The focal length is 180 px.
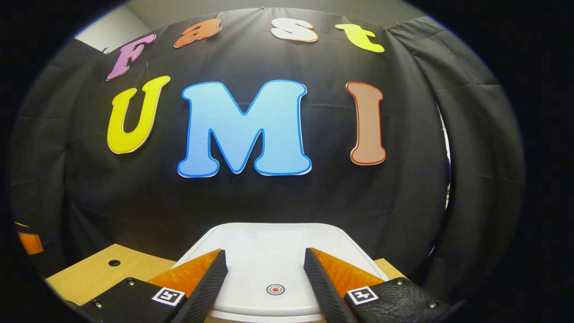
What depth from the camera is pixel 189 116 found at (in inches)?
16.11

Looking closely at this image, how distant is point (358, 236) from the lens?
0.49 m

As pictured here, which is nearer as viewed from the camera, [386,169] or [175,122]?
[175,122]

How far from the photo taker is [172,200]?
16.11 inches

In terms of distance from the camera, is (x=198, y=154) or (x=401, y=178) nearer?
(x=198, y=154)

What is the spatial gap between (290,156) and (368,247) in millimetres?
457

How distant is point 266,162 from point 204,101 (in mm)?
258

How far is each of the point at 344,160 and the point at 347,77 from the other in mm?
315

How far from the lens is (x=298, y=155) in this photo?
1.451ft

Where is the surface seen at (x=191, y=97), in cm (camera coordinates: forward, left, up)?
(41.0, 26.2, 21.6)

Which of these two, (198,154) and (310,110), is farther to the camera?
(310,110)

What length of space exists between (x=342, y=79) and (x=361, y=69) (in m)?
0.12

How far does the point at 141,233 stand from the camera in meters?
0.40

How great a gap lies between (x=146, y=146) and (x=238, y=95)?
1.077ft

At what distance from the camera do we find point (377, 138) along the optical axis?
0.50 meters

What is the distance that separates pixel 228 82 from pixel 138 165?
39.7cm

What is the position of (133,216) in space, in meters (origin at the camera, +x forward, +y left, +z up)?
(0.392, 0.519, -0.200)

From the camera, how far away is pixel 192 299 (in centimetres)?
5.1

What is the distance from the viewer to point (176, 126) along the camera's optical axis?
41.2 cm

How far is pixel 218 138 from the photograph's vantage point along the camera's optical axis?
16.33 inches

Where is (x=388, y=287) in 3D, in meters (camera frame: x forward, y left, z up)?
(0.058, -0.060, -0.074)
